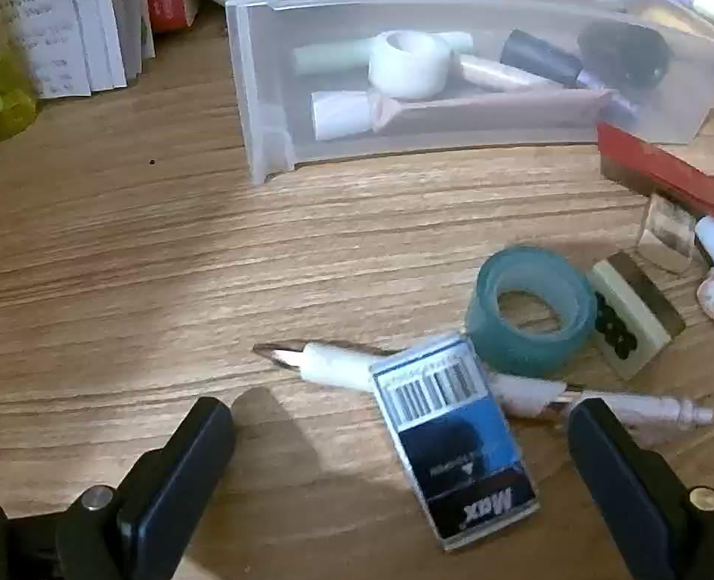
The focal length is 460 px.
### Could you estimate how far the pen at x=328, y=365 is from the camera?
approx. 12.4 cm

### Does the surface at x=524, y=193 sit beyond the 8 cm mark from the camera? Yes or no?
yes

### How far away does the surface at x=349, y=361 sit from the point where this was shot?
approx. 12.4 cm

